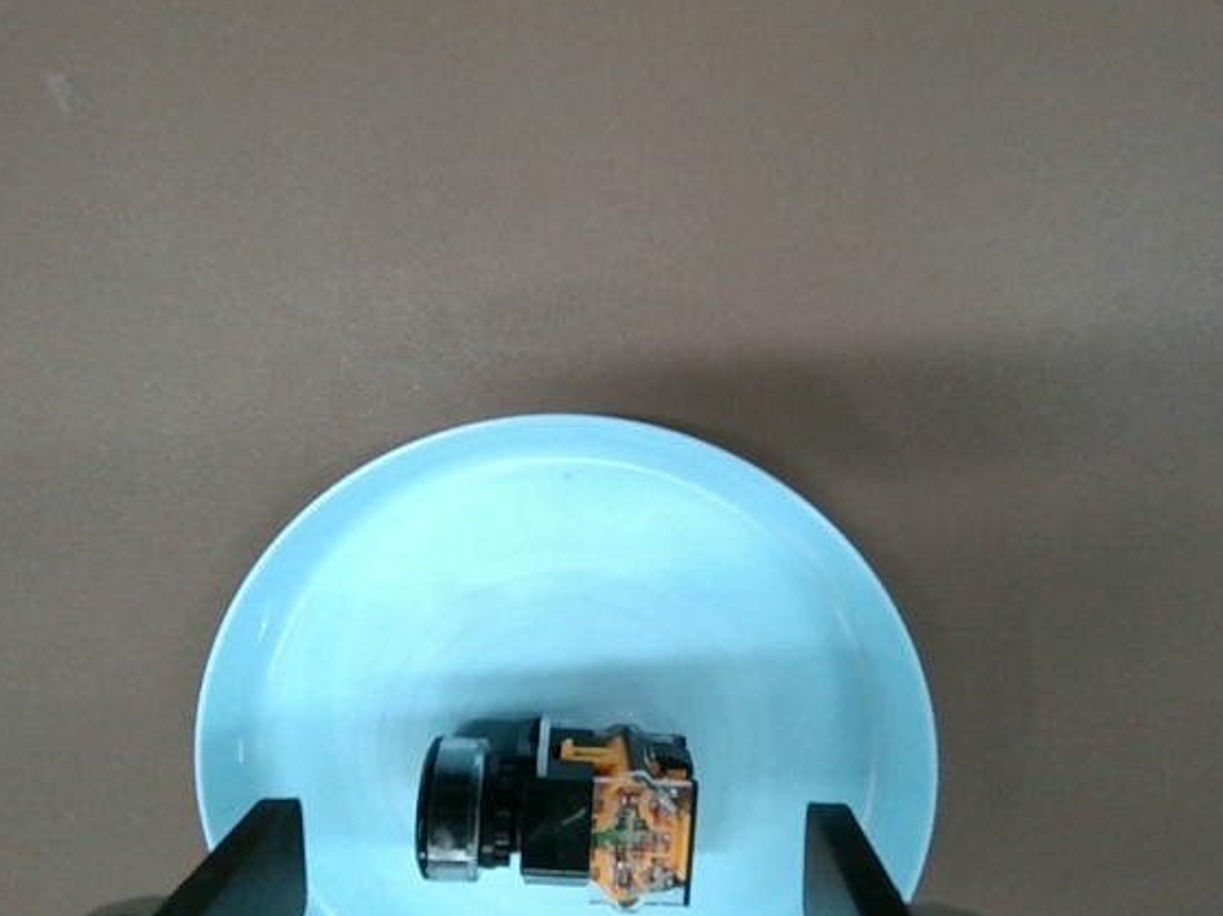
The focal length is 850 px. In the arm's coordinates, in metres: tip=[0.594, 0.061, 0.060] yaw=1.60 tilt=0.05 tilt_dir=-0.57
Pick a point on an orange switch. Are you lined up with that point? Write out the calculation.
Orange switch: pixel (559, 816)
Going straight down, the gripper lands at: (570, 763)
Offset right in the image ≈ -0.002 m
Offset up in the image ≈ -0.011 m
Image right, in the arm's axes = (cos(yaw), sin(yaw)) = (cos(1.60), sin(1.60)) = (-0.029, 1.000)
Image up, in the arm's axes = (-sin(yaw), cos(yaw)) = (-1.000, -0.029)
Move = offset right * image right + offset up * image up = -0.002 * (-0.029, 1.000) + (-0.011) * (-1.000, -0.029) = (0.011, -0.002) m
Target = tip + move = (0.594, 0.061) + (0.011, -0.002) = (0.605, 0.059) m
Length of the move = sqrt(0.011^2 + (-0.002)^2) = 0.011 m
Lined up (within 0.02 m)? 0.011 < 0.02, so yes
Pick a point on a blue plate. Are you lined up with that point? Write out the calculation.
Blue plate: pixel (559, 544)
Going straight down, the gripper lands at: (570, 763)
Offset right in the image ≈ -0.003 m
Offset up in the image ≈ 0.051 m
Image right, in the arm's axes = (cos(yaw), sin(yaw)) = (cos(1.60), sin(1.60)) = (-0.029, 1.000)
Image up, in the arm's axes = (-sin(yaw), cos(yaw)) = (-1.000, -0.029)
Move = offset right * image right + offset up * image up = -0.003 * (-0.029, 1.000) + 0.051 * (-1.000, -0.029) = (-0.051, -0.004) m
Target = tip + move = (0.594, 0.061) + (-0.051, -0.004) = (0.543, 0.057) m
Length of the move = sqrt((-0.051)^2 + (-0.004)^2) = 0.051 m
Lined up (within 0.02 m)? 0.051 >= 0.02, so no
